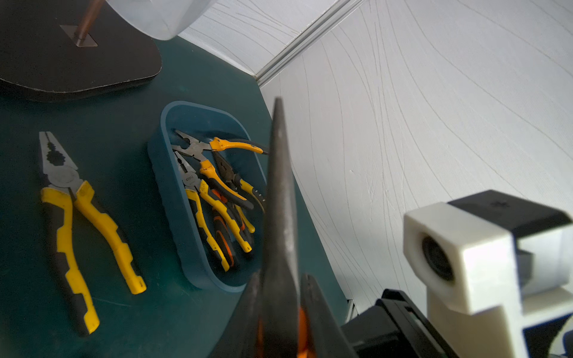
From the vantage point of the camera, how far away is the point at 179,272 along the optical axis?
252 millimetres

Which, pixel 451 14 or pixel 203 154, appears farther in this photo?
pixel 451 14

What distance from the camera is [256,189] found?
1.188 feet

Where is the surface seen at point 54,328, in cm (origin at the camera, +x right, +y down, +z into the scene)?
(-18.3, 11.7, 16.0)

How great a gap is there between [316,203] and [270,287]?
585 millimetres

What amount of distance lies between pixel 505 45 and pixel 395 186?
1.148ft

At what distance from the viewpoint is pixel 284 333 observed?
2.38 inches

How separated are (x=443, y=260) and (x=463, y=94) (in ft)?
1.770

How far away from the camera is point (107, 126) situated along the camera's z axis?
0.249m

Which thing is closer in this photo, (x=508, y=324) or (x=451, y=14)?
(x=508, y=324)

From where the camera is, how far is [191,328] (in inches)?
9.41

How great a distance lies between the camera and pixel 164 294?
0.752 ft

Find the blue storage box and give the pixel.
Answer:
[169,199]

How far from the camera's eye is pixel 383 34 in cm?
52.4

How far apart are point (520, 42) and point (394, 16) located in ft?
0.847

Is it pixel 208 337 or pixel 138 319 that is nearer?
pixel 138 319

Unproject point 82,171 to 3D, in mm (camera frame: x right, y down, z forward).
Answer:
(-212, -1, 212)

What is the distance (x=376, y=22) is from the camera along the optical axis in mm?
530
